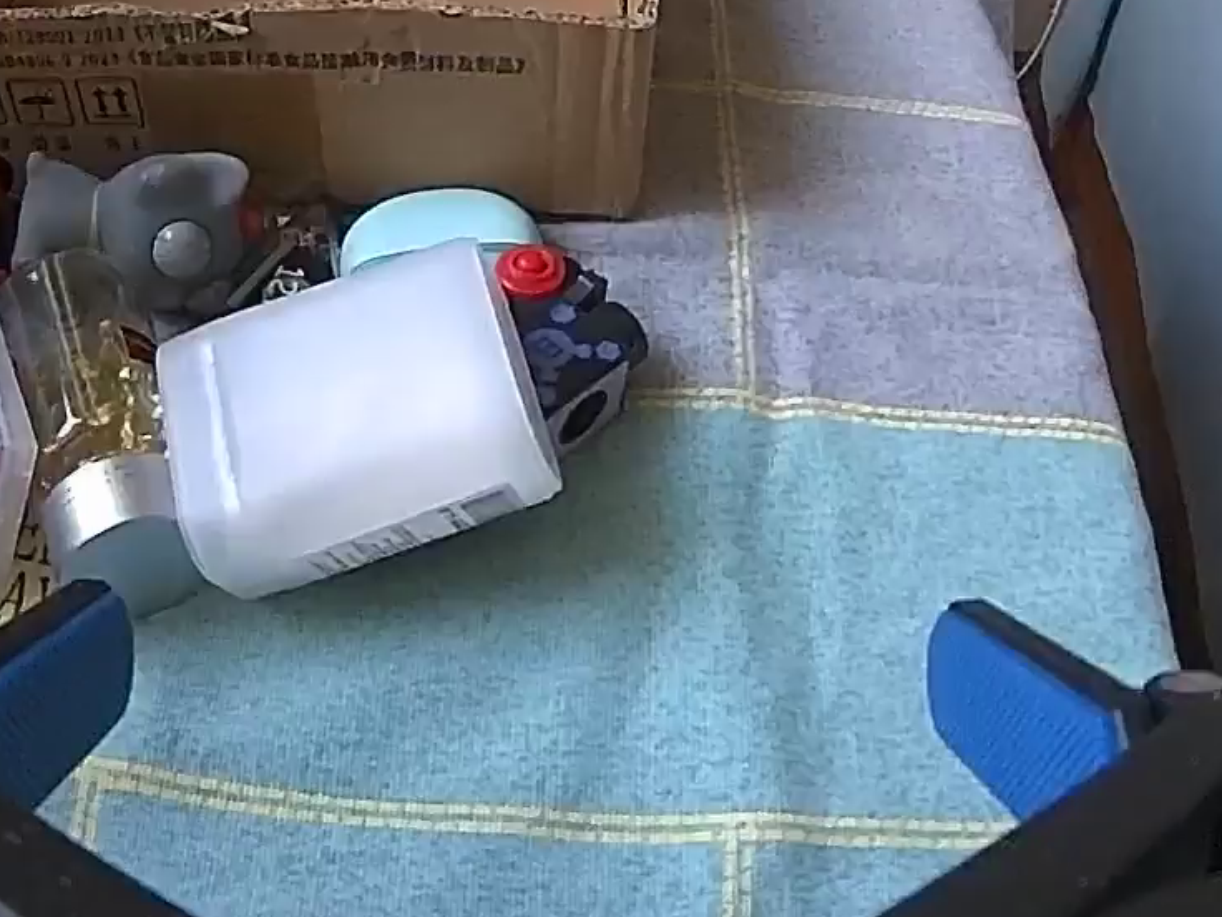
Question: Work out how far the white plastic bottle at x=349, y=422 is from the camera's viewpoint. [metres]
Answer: The depth is 0.274 m.

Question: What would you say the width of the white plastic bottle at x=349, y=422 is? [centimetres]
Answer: I'd put it at 8.5 cm.

